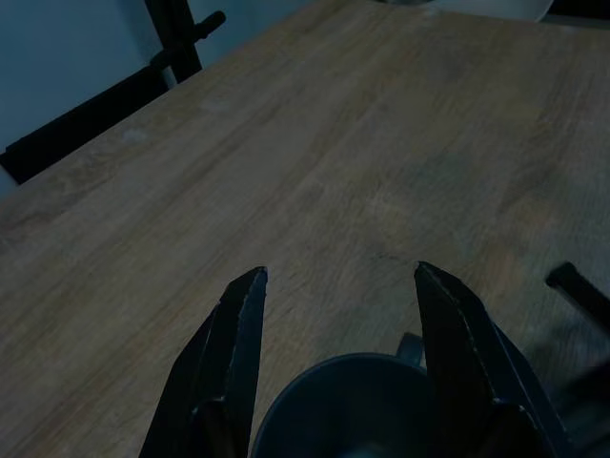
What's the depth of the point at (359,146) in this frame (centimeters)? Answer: 38.1
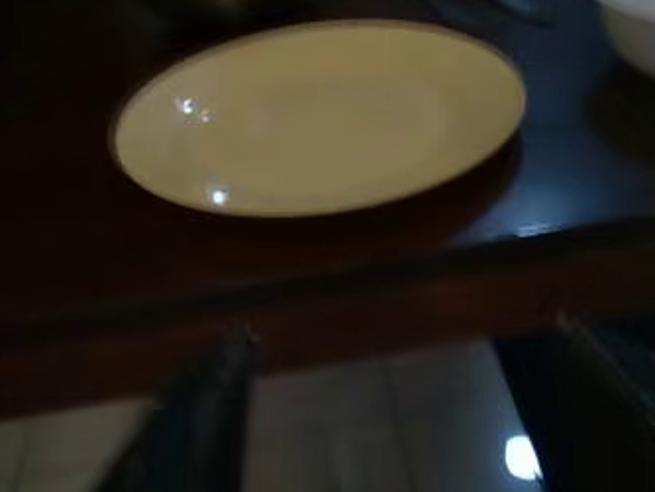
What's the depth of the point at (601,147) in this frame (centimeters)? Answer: 40.6
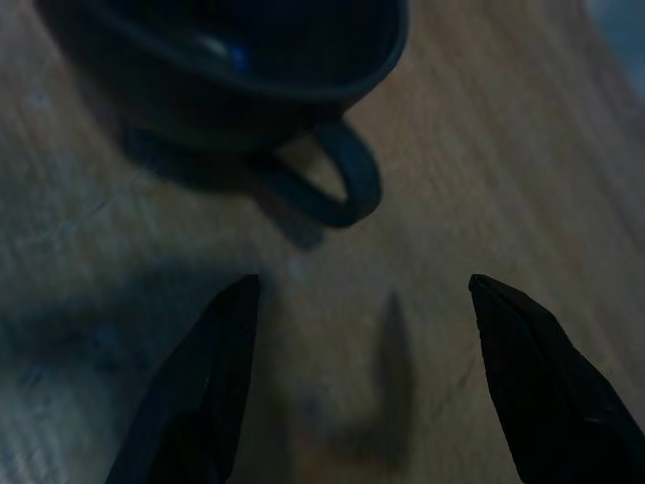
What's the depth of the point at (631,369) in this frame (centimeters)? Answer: 19.1
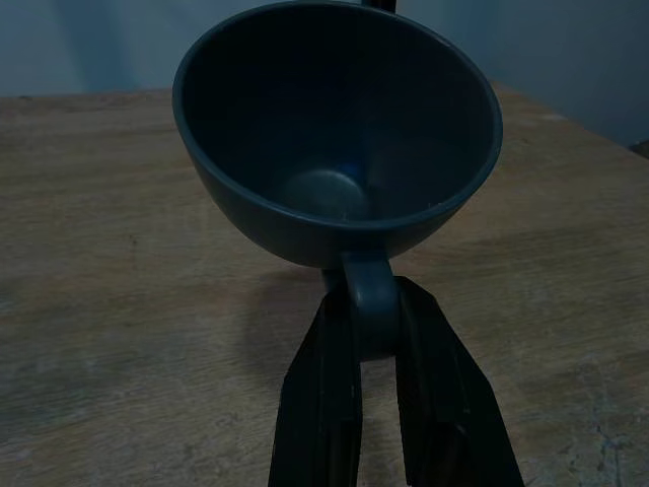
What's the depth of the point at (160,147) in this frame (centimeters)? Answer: 38.9
